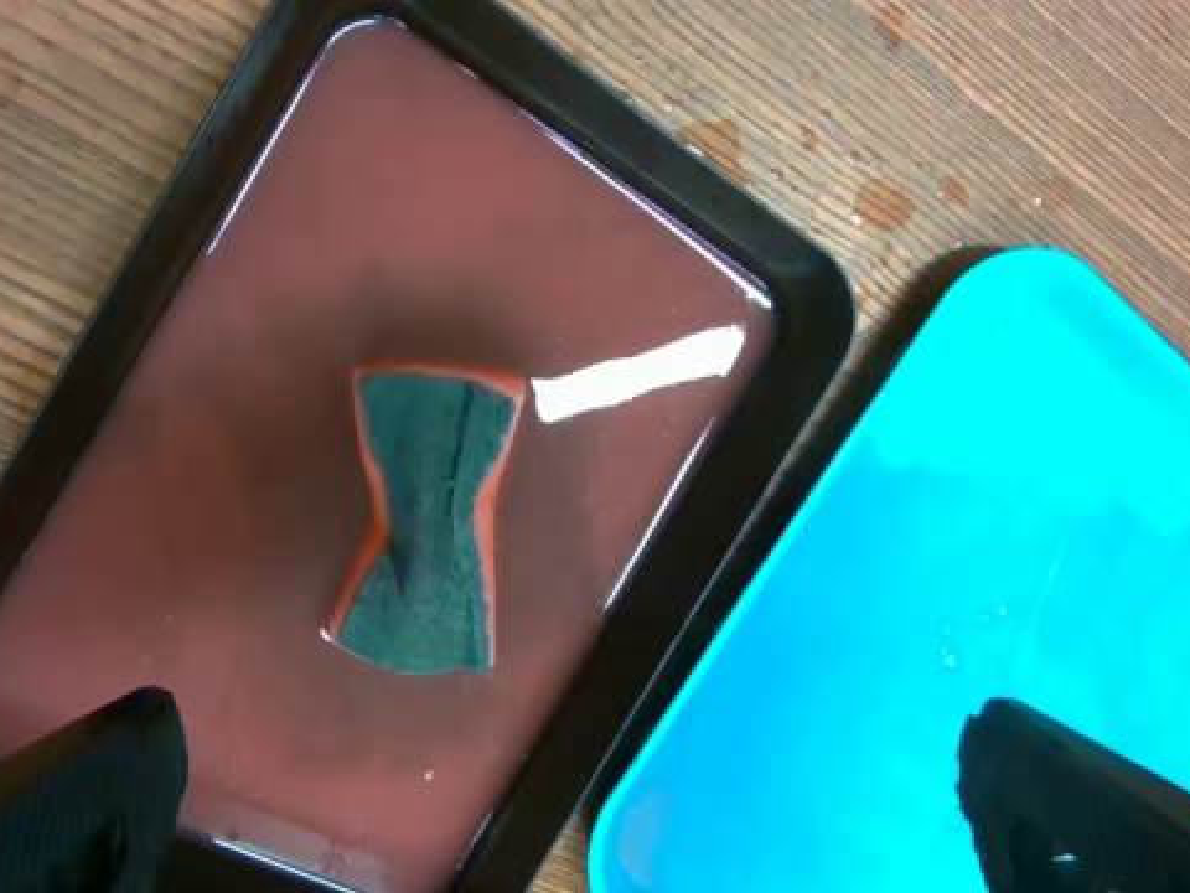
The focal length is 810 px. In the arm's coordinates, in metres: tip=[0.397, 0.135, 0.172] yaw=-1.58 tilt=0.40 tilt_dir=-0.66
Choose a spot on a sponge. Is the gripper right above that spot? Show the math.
Sponge: at (430, 519)
Going straight down, the gripper lands at: (446, 494)
Offset right in the image ~ -0.005 m
Offset up in the image ~ -0.008 m
Image right, in the arm's axes = (cos(yaw), sin(yaw)) = (cos(-1.58), sin(-1.58)) = (-0.009, -1.000)
Image up, in the arm's axes = (-sin(yaw), cos(yaw)) = (1.000, -0.009)
Move = offset right * image right + offset up * image up = -0.005 * (-0.009, -1.000) + (-0.008) * (1.000, -0.009) = (-0.008, 0.005) m
Target = tip + move = (0.397, 0.135) + (-0.008, 0.005) = (0.389, 0.140) m
Length of the move = sqrt((-0.008)**2 + 0.005**2) = 0.009 m
Lined up (within 0.02 m)? 0.009 < 0.02, so yes
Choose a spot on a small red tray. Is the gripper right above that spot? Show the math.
Small red tray: at (80, 596)
Going straight down, the gripper lands at: (446, 494)
Offset right in the image ~ -0.110 m
Offset up in the image ~ -0.034 m
Image right, in the arm's axes = (cos(yaw), sin(yaw)) = (cos(-1.58), sin(-1.58)) = (-0.009, -1.000)
Image up, in the arm's axes = (-sin(yaw), cos(yaw)) = (1.000, -0.009)
Move = offset right * image right + offset up * image up = -0.110 * (-0.009, -1.000) + (-0.034) * (1.000, -0.009) = (-0.033, 0.110) m
Target = tip + move = (0.397, 0.135) + (-0.033, 0.110) = (0.364, 0.245) m
Length of the move = sqrt((-0.033)**2 + 0.110**2) = 0.115 m
Lined up (within 0.02 m)? 0.115 >= 0.02, so no
